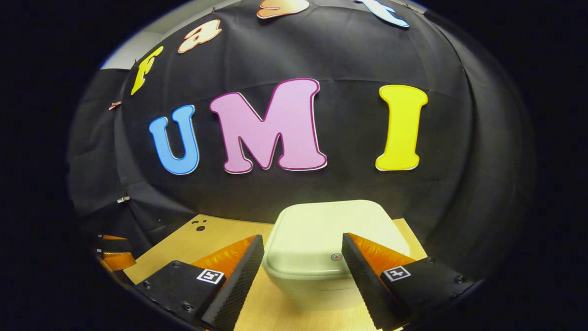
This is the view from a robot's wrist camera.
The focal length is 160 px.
For this image, determine the depth of point x=204, y=208.
69.6 centimeters
Report the depth value at the garbage bin at pixel x=329, y=248.
17.9 centimeters
I'd like to know the distance between the garbage bin at pixel x=329, y=248 and point x=252, y=148.
39.6 centimeters
I'd like the distance from the camera to point x=350, y=242.
11.9 centimeters
Determine whether point x=272, y=115 is positioned farther from the camera than point x=339, y=91.
Yes
Checking: how far is point x=252, y=148 from my camera right now?
48.3 centimeters
Depth of point x=208, y=87 from the viewer?
41.9 centimeters
